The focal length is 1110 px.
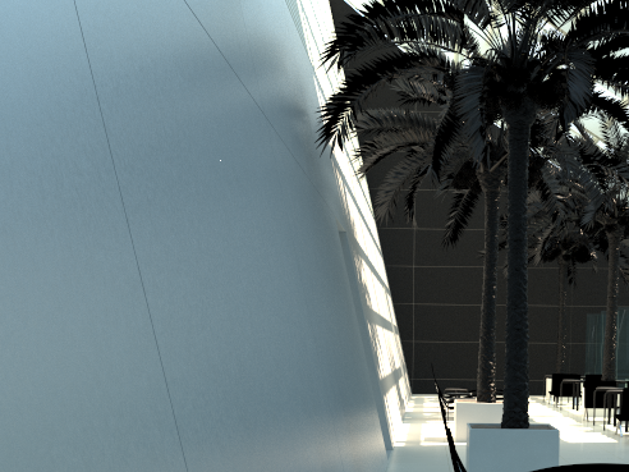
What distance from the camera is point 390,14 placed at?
14.2 m

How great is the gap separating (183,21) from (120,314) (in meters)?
2.84

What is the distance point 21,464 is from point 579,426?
20714 millimetres

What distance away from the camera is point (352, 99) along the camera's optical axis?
1268 centimetres

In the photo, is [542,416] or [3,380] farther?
[542,416]

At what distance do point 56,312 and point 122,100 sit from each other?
143 centimetres

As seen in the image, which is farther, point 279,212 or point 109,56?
point 279,212

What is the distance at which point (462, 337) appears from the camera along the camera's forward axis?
3710 cm

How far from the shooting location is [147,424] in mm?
3195

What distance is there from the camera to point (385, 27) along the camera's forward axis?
39.0 ft

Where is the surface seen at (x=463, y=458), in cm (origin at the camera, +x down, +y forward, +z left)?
(303, 1521, -205)

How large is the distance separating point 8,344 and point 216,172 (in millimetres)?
3393

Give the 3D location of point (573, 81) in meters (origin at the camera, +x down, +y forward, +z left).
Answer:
(-1.48, 11.28, -2.53)

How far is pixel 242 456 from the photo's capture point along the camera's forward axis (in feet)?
14.7

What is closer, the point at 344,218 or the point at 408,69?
the point at 408,69

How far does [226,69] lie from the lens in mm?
7061

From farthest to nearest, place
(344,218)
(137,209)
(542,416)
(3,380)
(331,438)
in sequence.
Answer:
(542,416), (344,218), (331,438), (137,209), (3,380)

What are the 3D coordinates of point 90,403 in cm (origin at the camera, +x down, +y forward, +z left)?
(40, 273, 54)

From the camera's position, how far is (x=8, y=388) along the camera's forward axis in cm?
225

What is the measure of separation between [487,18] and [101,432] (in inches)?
445

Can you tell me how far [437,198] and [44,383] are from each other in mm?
35515

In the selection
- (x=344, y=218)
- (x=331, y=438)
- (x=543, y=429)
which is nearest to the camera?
(x=331, y=438)

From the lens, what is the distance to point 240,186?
643 centimetres
